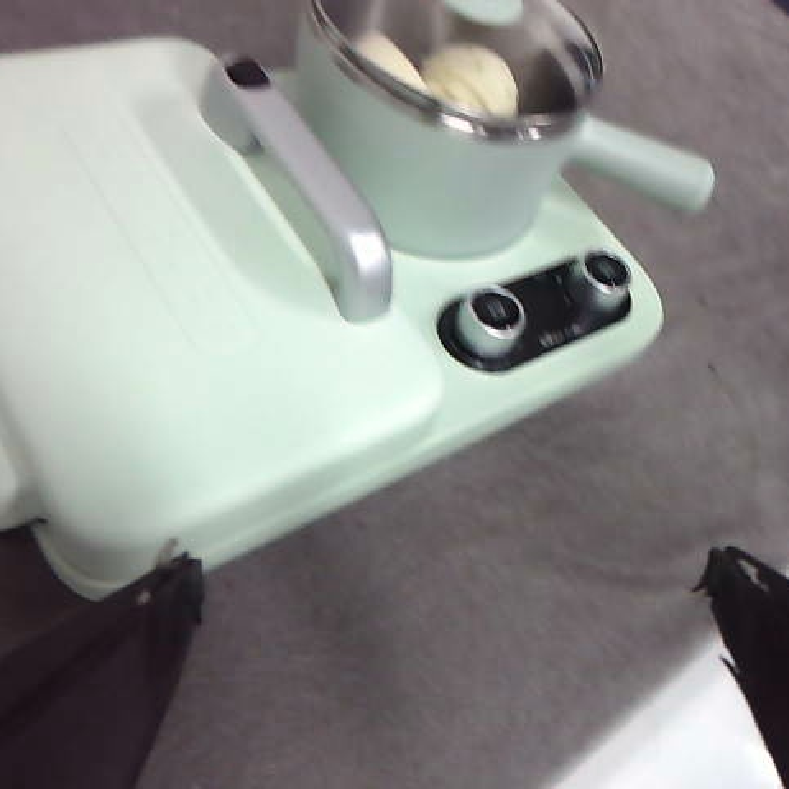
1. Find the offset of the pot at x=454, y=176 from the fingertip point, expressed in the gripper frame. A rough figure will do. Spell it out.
Left by three millimetres, up by forty-four millimetres, forward by two hundred seventy-one millimetres
